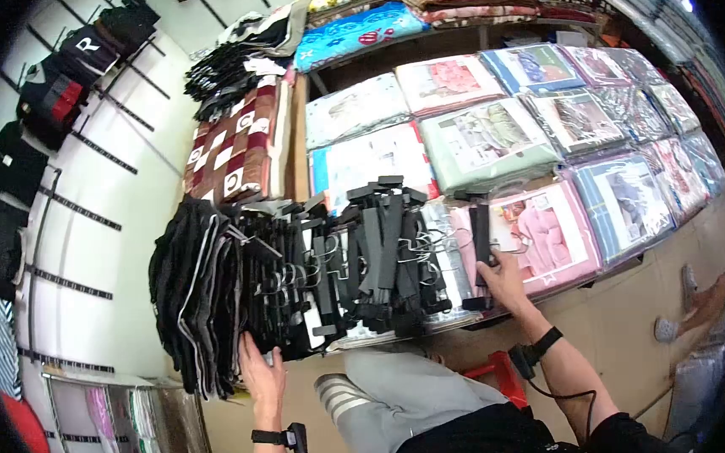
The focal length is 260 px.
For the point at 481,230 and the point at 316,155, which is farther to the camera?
the point at 316,155

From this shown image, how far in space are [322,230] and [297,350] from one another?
33.0cm

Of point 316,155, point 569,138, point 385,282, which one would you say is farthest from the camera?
point 316,155

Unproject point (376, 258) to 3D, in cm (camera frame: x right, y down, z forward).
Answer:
(2.7, 6.2, 49.4)

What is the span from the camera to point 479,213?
58.3 cm

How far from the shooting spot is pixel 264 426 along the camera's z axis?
1.110 feet

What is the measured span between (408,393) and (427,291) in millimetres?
242

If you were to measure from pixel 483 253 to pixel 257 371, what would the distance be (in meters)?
0.539

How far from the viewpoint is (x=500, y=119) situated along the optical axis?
0.640 m

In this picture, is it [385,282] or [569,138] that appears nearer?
[385,282]

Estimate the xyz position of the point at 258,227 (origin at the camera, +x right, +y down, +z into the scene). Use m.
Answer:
(-0.255, 0.000, 0.601)

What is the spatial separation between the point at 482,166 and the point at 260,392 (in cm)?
73.9

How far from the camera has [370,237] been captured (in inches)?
20.28

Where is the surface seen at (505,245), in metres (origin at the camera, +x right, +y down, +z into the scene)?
(0.345, 0.044, 0.560)

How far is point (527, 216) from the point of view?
553mm

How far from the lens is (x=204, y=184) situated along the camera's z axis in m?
0.804

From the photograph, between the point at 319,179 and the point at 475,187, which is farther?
the point at 319,179

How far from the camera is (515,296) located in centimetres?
40.7

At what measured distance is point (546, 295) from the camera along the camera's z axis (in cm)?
49.0

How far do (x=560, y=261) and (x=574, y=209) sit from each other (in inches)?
6.05

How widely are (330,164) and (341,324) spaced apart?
1.554 feet

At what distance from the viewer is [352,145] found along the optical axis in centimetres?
80.4

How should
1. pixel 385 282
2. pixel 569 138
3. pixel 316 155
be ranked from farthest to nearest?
pixel 316 155
pixel 569 138
pixel 385 282
